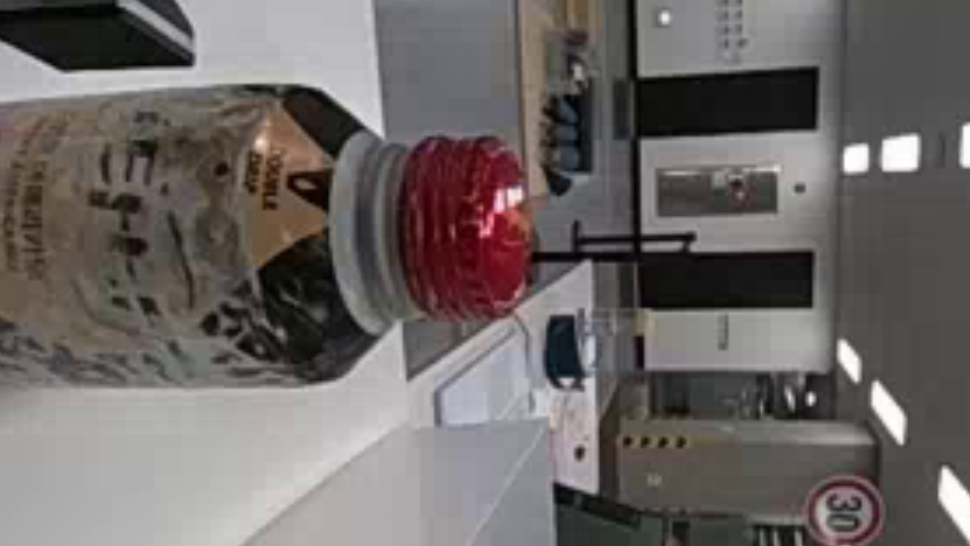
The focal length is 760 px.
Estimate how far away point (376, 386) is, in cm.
40.9
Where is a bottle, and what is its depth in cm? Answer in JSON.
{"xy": [190, 236], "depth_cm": 13.7}
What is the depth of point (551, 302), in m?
1.38
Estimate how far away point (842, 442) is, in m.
6.37
